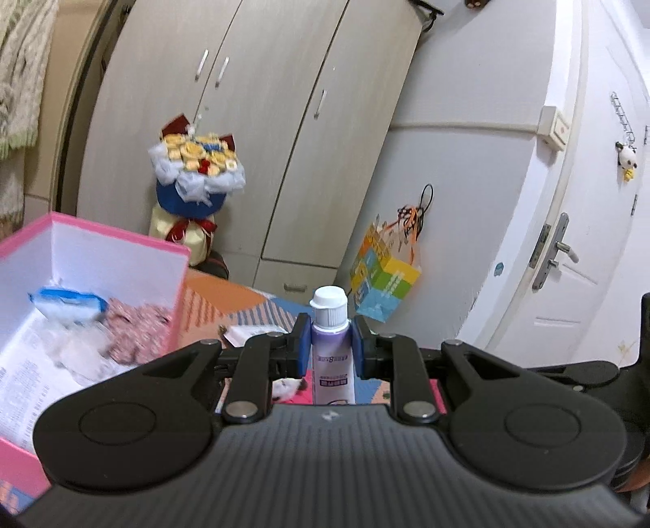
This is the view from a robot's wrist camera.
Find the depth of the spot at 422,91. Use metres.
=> about 1.017 metres
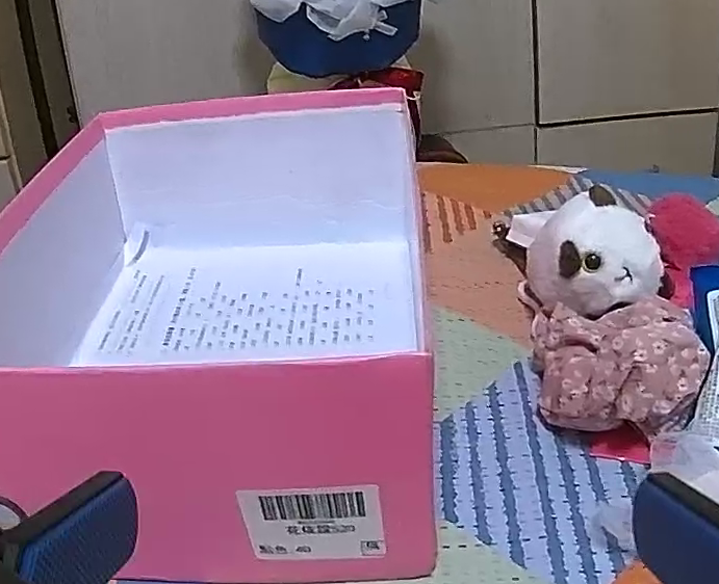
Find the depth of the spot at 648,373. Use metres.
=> about 0.306 metres
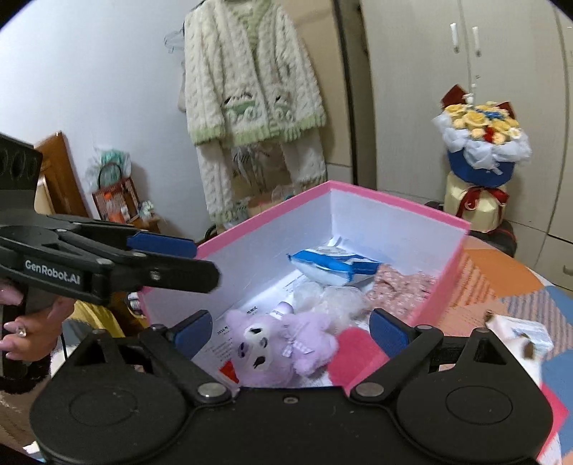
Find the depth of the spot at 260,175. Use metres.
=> about 1.536 metres
